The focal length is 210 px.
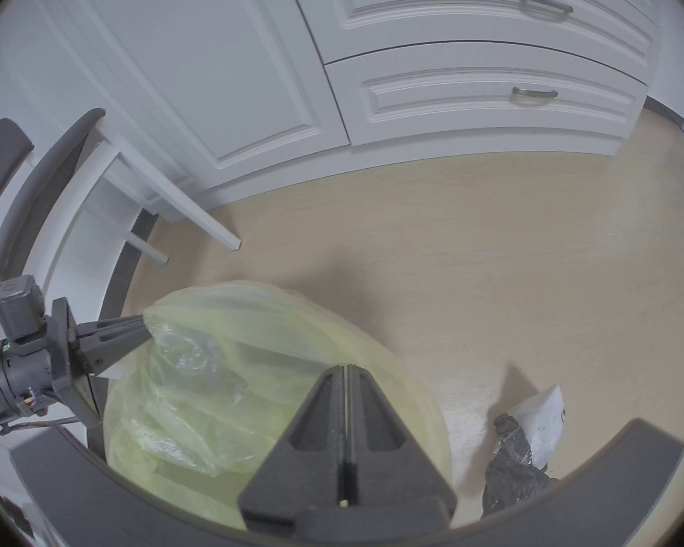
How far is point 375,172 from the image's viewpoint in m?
0.47

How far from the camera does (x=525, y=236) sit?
0.31 m

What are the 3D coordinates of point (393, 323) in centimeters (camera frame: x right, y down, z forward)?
(8.4, 8.1, 33.4)

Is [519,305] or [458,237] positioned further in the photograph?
[458,237]

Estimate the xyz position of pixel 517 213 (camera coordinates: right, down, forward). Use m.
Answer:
(0.345, -0.113, 0.329)

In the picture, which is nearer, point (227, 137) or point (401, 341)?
point (401, 341)

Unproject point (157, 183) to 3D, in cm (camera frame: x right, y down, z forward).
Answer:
(-34.5, -16.3, 29.2)

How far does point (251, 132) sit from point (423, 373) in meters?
0.56

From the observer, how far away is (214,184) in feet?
1.70

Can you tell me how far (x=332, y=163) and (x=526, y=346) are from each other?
539mm

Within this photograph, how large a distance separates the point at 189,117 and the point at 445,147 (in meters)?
0.58

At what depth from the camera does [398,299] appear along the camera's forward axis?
34.6cm

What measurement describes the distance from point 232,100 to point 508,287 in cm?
61.2

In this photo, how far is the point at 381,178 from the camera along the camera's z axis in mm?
462

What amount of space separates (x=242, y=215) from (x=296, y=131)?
298 millimetres

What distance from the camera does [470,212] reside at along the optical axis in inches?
14.26

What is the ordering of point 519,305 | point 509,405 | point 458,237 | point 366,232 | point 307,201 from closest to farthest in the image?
point 509,405, point 519,305, point 458,237, point 366,232, point 307,201

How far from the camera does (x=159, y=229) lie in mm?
750

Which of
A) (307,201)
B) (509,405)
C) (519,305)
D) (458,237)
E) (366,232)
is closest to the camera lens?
(509,405)

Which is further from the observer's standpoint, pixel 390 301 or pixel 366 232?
pixel 366 232

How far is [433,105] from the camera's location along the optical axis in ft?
1.02

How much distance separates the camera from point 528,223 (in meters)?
0.32

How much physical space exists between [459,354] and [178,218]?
3.152ft
